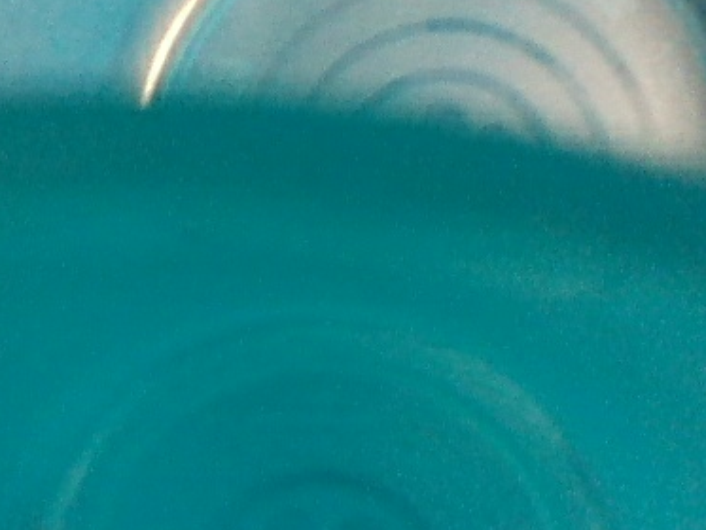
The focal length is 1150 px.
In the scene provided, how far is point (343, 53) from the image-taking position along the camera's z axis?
0.157 meters

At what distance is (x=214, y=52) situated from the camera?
0.155 m

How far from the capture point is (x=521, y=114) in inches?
6.23

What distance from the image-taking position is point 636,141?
0.159 meters

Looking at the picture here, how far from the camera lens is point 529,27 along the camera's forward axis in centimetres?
15.9

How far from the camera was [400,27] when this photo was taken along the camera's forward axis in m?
0.157

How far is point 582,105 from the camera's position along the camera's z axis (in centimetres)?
15.9

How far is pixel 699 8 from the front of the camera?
16.0 centimetres

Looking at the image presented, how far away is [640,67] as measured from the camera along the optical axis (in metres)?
0.160
